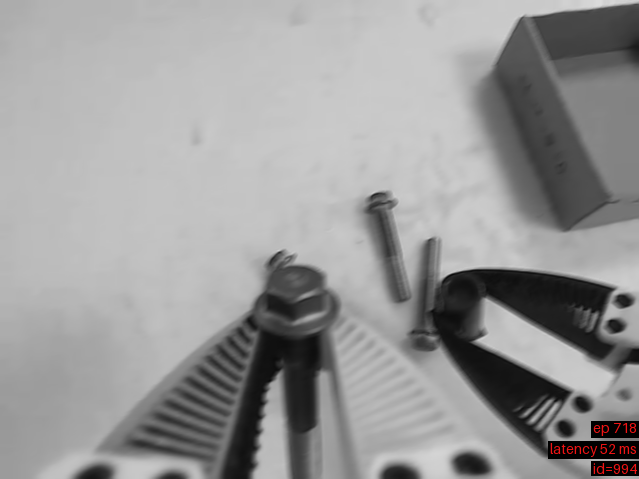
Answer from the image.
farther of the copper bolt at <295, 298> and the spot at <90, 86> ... the spot at <90, 86>
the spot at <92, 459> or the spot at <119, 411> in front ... the spot at <92, 459>
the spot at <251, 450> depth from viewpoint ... 3.6 in
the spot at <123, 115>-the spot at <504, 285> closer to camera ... the spot at <504, 285>
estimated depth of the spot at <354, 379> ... 3.8 in
